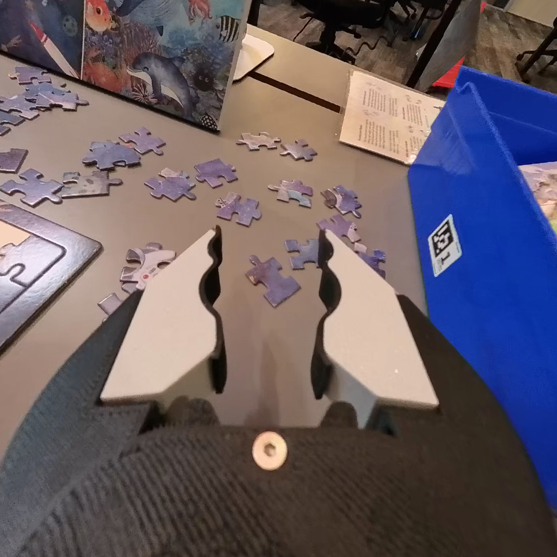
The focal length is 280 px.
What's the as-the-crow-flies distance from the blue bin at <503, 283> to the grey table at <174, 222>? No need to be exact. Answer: 0.21 metres
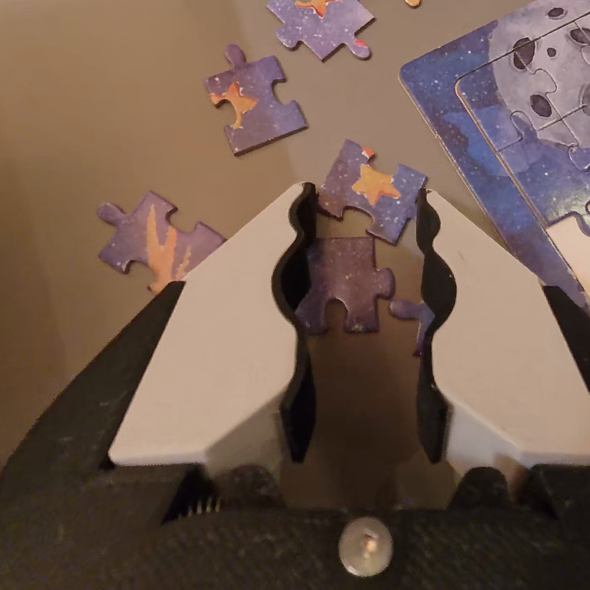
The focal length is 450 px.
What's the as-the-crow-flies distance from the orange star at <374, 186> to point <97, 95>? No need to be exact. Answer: 0.10 metres
